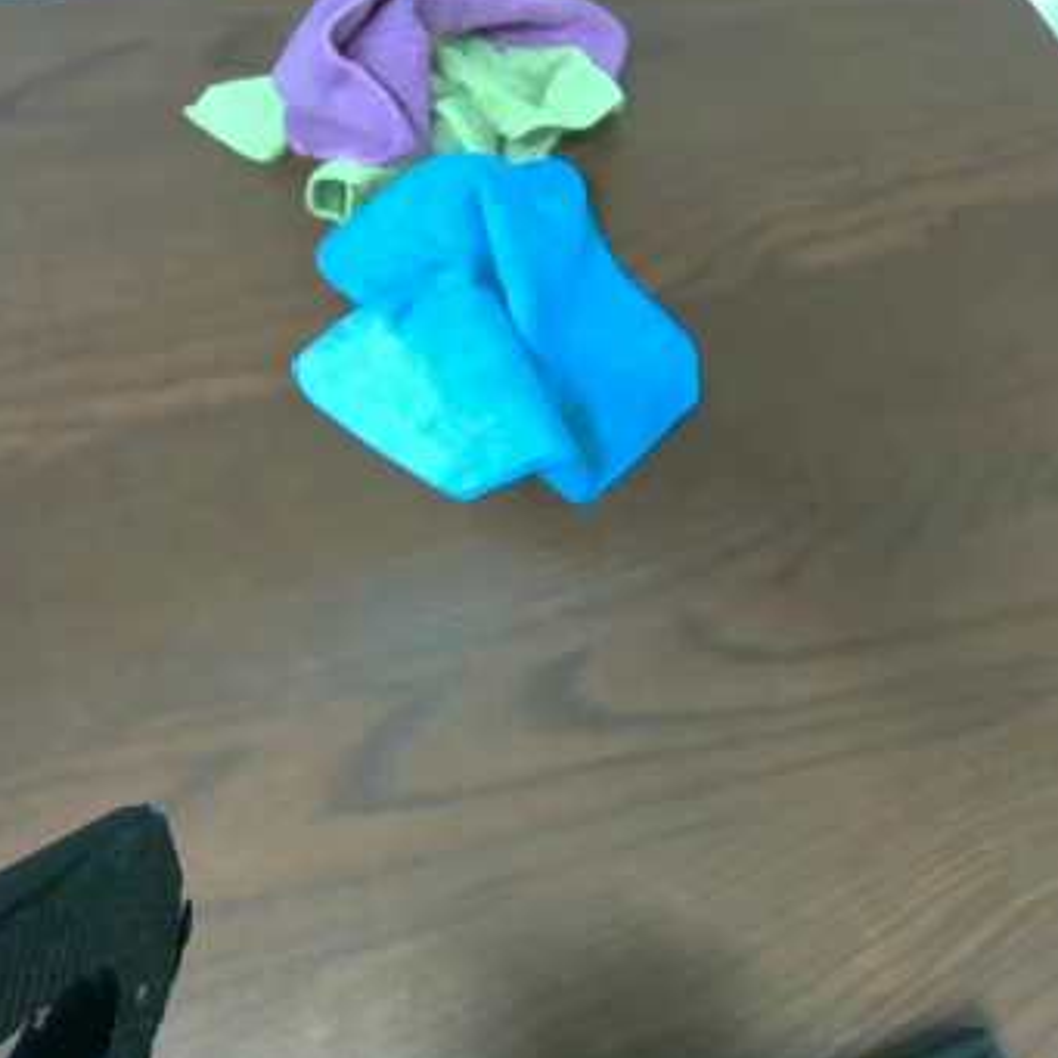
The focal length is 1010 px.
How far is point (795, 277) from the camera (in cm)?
58.4
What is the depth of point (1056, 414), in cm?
55.5
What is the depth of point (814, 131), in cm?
63.8
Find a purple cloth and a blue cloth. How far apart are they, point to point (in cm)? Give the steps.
Purple cloth: at (355, 63), depth ≈ 50.7 cm
Blue cloth: at (507, 364), depth ≈ 47.7 cm
Offset across the image ≈ 17.7 cm
Depth offset = 50.7 - 47.7 = 3.0 cm
Distance = √(offset across the image² + depth offset²) = √(17.7² + 3.0²) = 18.0 cm
